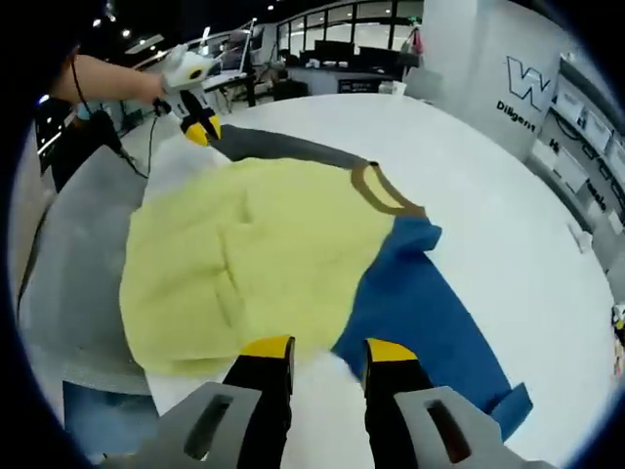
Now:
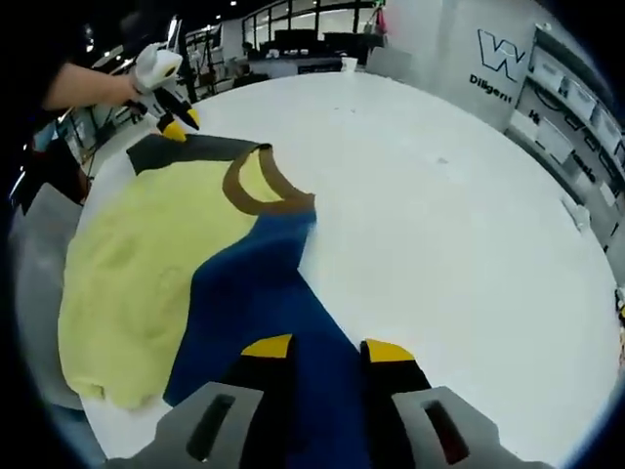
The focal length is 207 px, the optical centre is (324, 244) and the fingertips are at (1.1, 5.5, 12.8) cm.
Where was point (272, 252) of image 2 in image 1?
[415, 246]
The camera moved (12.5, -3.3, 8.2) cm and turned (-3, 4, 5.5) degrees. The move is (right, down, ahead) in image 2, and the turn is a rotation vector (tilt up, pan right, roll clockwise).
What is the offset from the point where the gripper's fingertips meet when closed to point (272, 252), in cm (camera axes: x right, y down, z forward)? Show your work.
Match in image 1: (415, 246)
Lens distortion: too large to triangulate
Depth ≈ 13.5 cm
Right of the camera = (x - centre x) · depth / focal length = (272 - 324) · 13.5 / 207 = -3.4 cm
Down from the camera = (y - centre y) · depth / focal length = (252 - 244) · 13.5 / 207 = 0.5 cm
From the fingertips = (right, down, depth) - fingertips = (-3.4, 0.5, 13.5) - (1.1, 5.5, 12.8) = (-4.5, -5.0, 0.7) cm
Between the fingers? no
